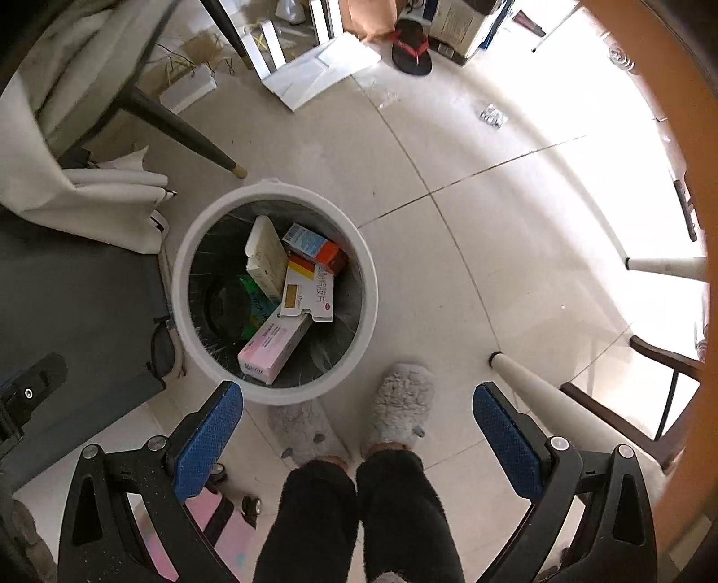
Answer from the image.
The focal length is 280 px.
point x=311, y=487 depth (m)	0.388
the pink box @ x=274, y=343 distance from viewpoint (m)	0.335
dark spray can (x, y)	no dark spray can in view
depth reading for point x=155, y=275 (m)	0.521
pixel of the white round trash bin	x=184, y=269
